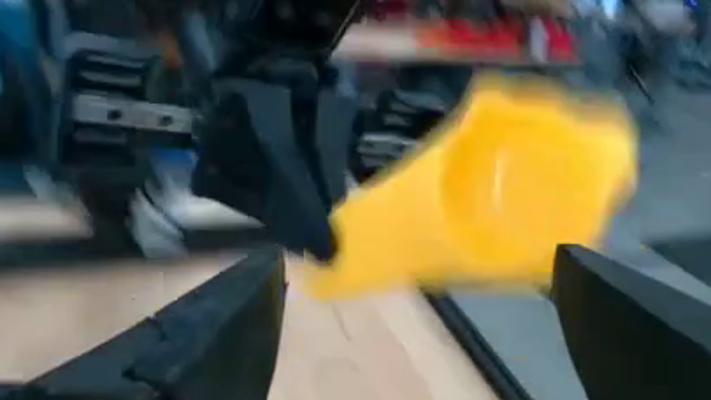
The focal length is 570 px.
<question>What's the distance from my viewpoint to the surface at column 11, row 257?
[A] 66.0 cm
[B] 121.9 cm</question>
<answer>A</answer>
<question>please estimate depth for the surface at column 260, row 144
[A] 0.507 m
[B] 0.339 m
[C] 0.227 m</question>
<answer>C</answer>
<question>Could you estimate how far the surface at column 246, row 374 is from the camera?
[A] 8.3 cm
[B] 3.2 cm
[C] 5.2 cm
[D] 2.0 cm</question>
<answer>A</answer>
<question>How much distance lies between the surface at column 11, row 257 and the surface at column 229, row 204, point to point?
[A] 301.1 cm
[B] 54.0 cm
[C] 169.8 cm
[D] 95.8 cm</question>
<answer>B</answer>
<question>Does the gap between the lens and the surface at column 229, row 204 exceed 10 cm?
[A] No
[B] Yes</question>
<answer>B</answer>
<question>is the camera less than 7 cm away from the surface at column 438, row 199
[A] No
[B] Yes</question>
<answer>A</answer>
